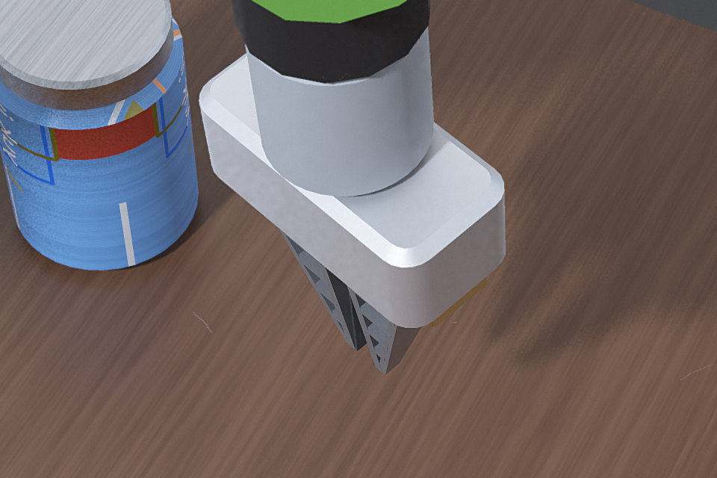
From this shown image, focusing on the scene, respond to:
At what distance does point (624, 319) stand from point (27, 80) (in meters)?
0.243

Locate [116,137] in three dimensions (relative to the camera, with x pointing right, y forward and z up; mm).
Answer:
(-87, 784, 36)

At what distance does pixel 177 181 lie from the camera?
0.829 meters

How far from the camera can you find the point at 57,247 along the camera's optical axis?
2.747 feet

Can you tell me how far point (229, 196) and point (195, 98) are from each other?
0.179 feet

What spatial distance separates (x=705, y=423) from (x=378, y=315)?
0.587 ft

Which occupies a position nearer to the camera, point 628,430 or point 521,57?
point 628,430

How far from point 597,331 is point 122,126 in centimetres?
19.6

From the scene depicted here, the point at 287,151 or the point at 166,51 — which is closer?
the point at 287,151

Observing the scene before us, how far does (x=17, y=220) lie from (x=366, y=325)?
21.1 centimetres

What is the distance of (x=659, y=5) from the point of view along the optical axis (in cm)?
184.1

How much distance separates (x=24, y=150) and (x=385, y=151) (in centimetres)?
23.2

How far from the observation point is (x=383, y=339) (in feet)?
2.271

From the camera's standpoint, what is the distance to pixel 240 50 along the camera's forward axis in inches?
36.23

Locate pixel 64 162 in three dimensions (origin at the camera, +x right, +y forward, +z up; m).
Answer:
(-0.106, 0.792, 0.028)

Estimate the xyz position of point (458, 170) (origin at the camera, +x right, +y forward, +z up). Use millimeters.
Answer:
(28, 623, 19)

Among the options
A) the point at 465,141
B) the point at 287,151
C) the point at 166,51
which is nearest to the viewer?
the point at 287,151

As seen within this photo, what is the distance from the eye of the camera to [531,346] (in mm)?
827

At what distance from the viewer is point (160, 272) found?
33.45 inches

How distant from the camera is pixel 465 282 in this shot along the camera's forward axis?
63.5 centimetres

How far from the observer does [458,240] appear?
615mm

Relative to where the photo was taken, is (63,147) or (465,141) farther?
(465,141)

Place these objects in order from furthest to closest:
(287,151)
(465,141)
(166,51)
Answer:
(465,141) → (166,51) → (287,151)
